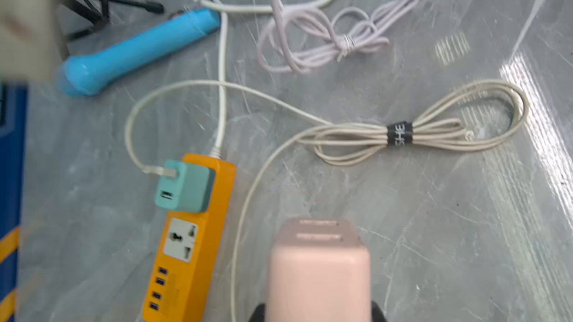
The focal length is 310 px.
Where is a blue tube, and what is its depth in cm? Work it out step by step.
Pixel: (88, 73)
Edge pixels: (59, 84), (219, 24)
Size in pixels = √((219 - 59)² + (84 - 24)²) = 171 px
Real size ≈ 22.7 cm
Depth = focal length × real size / size in pixels = 310 × 22.7 / 171 = 41.2 cm
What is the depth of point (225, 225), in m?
0.327
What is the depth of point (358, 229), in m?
0.282
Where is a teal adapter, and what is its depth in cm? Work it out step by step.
Pixel: (183, 192)
Edge pixels: (158, 182), (210, 193)
Size in pixels = √((210 - 158)² + (193 - 182)²) = 53 px
Real size ≈ 4.6 cm
Depth = focal length × real size / size in pixels = 310 × 4.6 / 53 = 26.9 cm
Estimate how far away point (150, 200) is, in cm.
36.7
